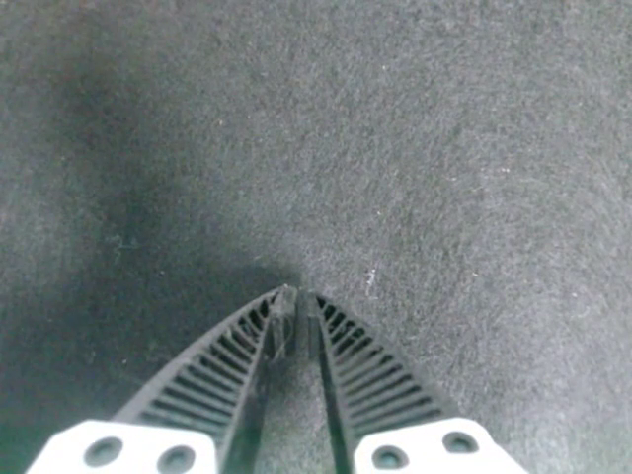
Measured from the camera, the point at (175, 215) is 14.5 cm away.
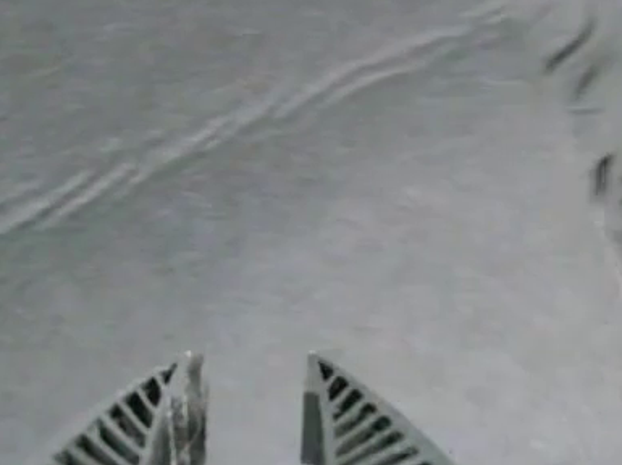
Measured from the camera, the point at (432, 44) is 34.5 cm away.
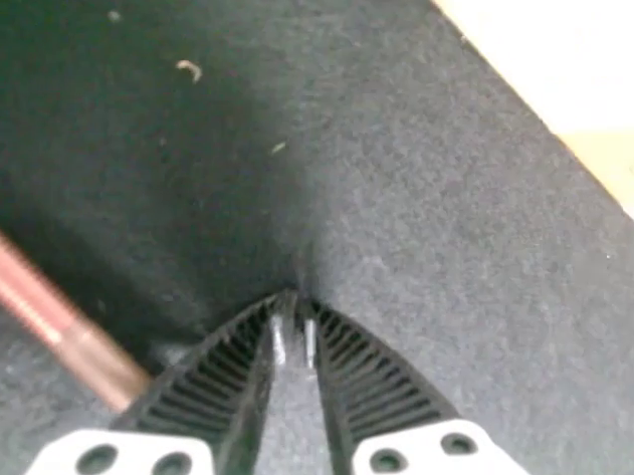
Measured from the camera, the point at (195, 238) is 12.6 cm away.
